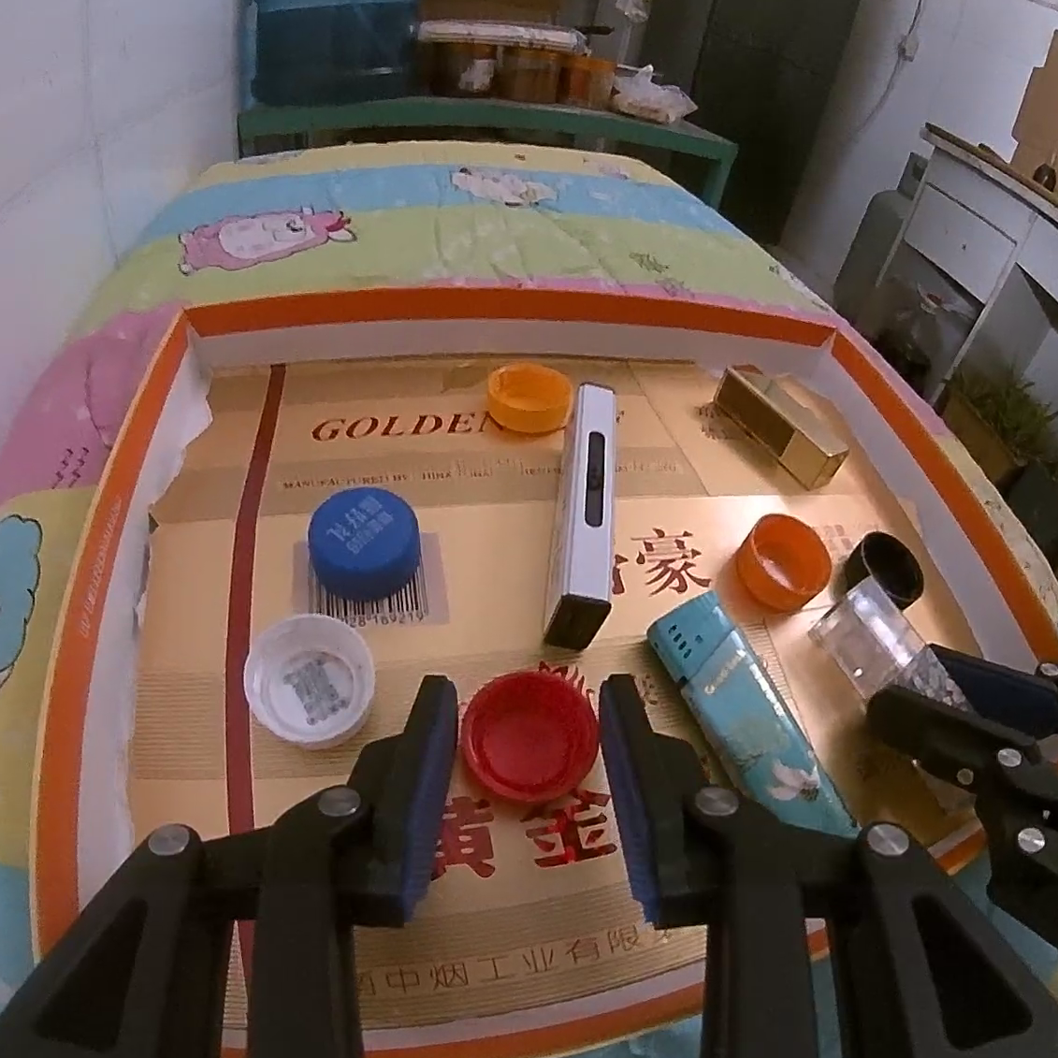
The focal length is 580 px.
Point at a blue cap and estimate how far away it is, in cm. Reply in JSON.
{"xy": [364, 533], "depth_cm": 13.9}
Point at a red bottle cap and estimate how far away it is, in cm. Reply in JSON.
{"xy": [530, 736], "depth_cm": 12.7}
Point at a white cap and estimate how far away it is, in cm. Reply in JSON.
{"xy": [307, 676], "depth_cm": 12.3}
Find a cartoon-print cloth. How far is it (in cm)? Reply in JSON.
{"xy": [359, 216], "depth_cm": 32.6}
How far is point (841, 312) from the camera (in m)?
1.49
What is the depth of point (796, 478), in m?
0.21
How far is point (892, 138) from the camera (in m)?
1.34
